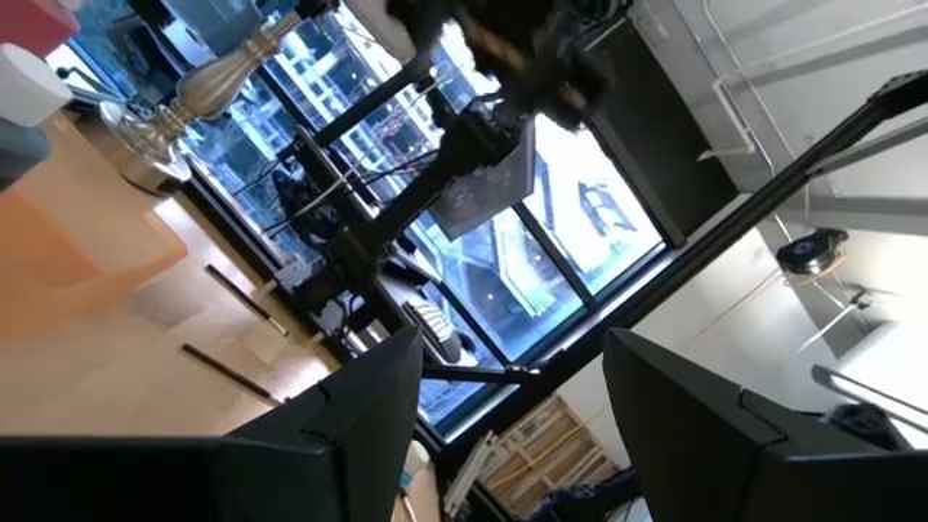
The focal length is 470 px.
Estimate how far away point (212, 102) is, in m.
0.599
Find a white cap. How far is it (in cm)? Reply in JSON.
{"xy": [36, 94], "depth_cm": 19.7}
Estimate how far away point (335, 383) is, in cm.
7.5
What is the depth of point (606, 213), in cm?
362.7
